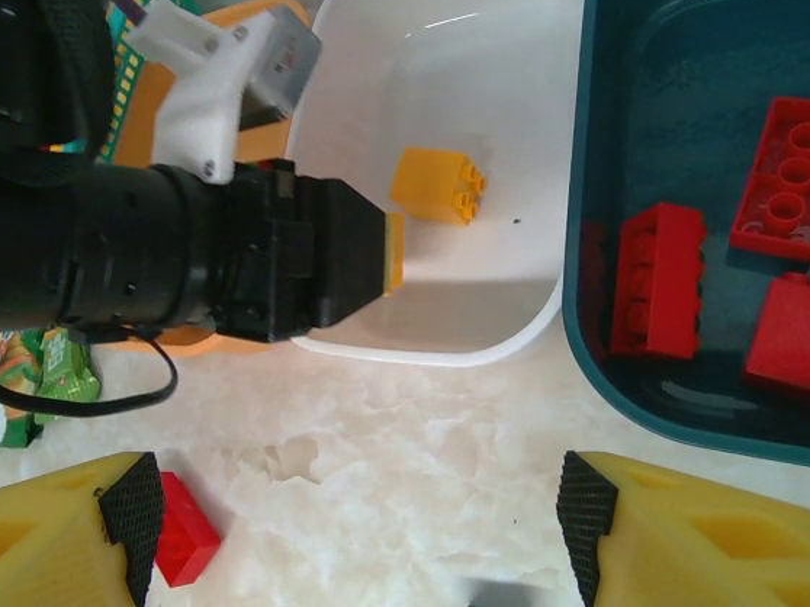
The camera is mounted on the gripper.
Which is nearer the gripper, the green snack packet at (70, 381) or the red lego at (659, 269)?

The red lego.

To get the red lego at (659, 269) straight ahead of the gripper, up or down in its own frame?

Down.

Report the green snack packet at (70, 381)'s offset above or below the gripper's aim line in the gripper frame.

8.1 inches down.

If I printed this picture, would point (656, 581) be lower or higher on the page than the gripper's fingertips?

Lower.

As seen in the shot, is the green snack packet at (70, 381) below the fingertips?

No.

